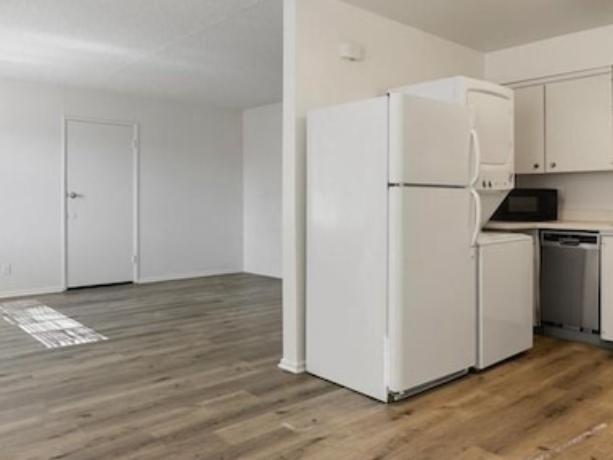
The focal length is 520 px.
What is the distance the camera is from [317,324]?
3.25 meters

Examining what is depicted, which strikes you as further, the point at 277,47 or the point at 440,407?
the point at 277,47

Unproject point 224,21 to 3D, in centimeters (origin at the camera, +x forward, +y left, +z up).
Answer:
(395, 64, 163)

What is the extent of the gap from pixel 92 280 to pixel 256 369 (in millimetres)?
3976

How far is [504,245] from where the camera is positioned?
341cm

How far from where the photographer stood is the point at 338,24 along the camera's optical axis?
3.49m

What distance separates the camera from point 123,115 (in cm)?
673

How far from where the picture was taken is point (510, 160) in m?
3.69

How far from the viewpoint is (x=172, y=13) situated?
3796 mm

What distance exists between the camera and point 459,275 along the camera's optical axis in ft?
10.2

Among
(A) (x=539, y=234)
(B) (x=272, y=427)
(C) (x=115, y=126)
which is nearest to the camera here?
(B) (x=272, y=427)

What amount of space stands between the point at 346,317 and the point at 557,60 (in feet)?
9.84

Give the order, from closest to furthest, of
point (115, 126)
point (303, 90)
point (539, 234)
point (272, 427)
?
point (272, 427) < point (303, 90) < point (539, 234) < point (115, 126)

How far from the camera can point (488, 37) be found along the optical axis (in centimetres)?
430

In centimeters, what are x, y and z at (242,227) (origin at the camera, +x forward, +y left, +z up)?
(805, 99, 5)

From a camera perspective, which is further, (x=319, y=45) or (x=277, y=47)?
(x=277, y=47)

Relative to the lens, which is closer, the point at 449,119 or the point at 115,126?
the point at 449,119

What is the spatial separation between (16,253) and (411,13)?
16.5 feet

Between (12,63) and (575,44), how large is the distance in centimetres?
532

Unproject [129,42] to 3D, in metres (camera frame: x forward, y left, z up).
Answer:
(4.53, 1.57, 1.67)

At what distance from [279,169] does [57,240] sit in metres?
2.93

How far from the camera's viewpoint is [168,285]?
6849 millimetres

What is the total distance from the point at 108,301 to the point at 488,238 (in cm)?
415
